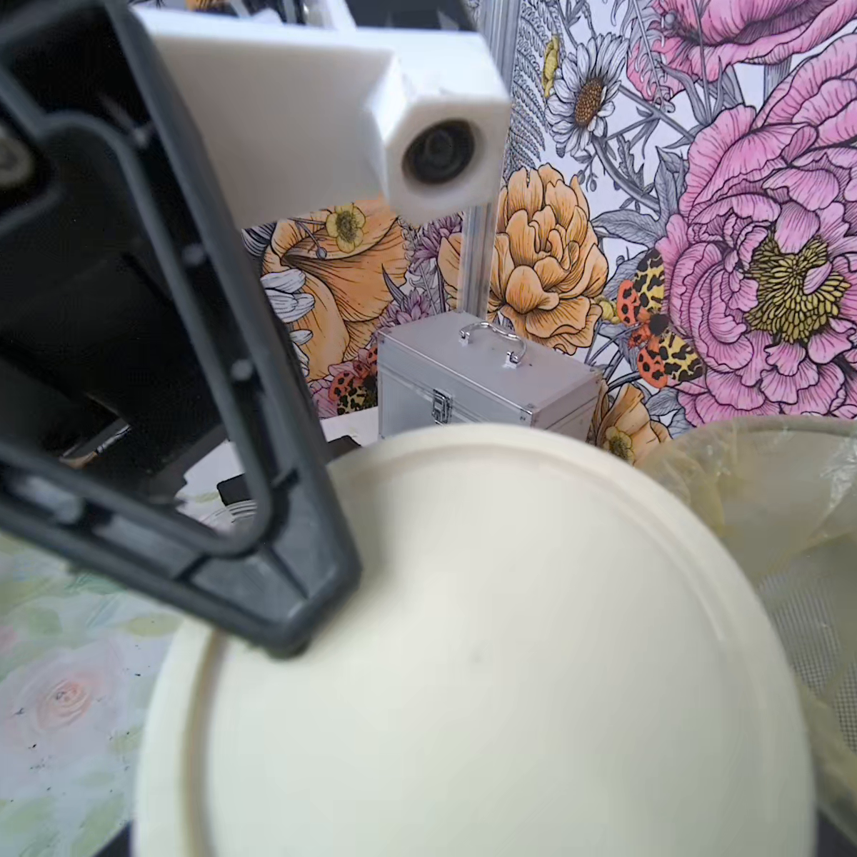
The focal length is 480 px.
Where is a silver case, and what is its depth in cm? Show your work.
Position in the image: (452, 376)
Edges: (377, 373), (596, 377)
Size in pixels = sqrt((596 - 377)^2 + (377 - 373)^2) = 219 px
True size: about 28.3 cm
Distance from the camera = focal length * true size / size in pixels = 480 * 28.3 / 219 = 62.0 cm
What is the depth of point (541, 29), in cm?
61.5
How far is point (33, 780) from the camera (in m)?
0.332
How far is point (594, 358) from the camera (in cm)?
68.8
